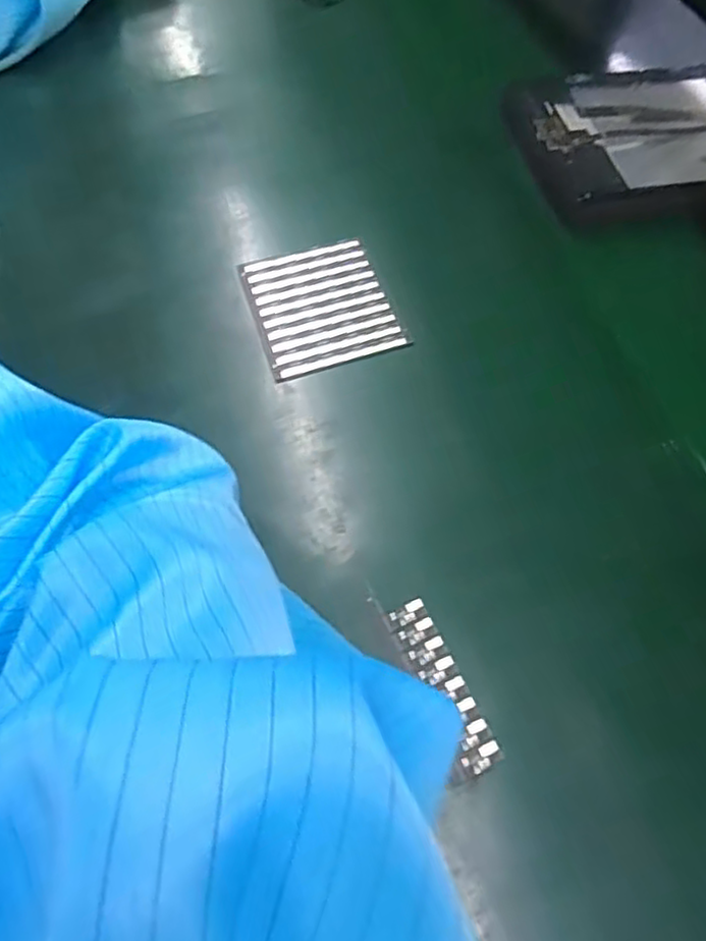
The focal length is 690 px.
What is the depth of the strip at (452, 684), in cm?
32.0
